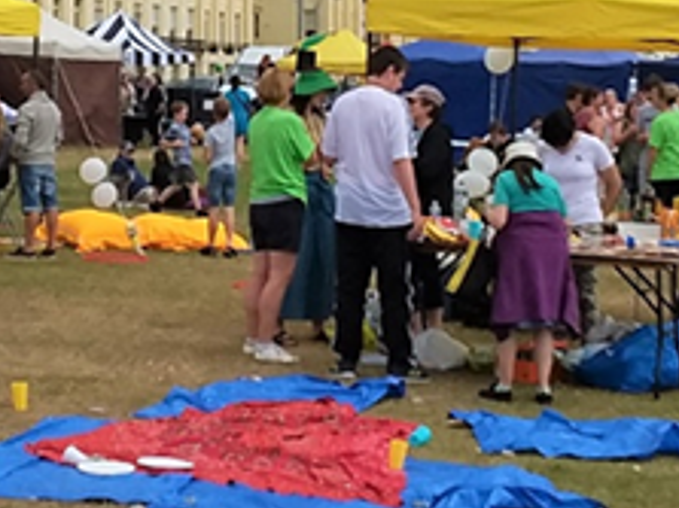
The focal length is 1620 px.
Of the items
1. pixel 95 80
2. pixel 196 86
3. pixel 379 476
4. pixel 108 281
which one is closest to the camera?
pixel 379 476

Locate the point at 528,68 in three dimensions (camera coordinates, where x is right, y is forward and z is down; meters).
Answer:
(2.91, 25.07, -2.87)

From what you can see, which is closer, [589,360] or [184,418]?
[184,418]

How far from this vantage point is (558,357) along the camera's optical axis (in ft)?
31.1

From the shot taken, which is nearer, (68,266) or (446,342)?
(446,342)

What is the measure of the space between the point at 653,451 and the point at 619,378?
1729mm

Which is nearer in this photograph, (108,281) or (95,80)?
(108,281)

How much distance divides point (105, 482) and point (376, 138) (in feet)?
8.95

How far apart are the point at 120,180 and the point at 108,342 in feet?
31.2

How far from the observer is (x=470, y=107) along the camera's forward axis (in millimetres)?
26533

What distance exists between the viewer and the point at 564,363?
367 inches

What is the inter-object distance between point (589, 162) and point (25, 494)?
4.65m

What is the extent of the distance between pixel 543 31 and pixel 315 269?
227 centimetres

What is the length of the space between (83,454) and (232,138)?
9.44m

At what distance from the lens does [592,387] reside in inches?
357

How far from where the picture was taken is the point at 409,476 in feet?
21.8

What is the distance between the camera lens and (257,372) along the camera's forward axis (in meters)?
9.14

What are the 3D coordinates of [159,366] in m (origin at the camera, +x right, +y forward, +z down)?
(-1.03, 9.24, 0.64)

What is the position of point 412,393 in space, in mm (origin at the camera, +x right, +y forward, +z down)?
(387, 8672, 745)

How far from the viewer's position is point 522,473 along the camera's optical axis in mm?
6522

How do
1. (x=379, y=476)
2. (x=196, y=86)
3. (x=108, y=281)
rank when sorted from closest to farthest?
(x=379, y=476) < (x=108, y=281) < (x=196, y=86)

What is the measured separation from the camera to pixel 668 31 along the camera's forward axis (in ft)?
34.5

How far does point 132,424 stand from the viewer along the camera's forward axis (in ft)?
23.8
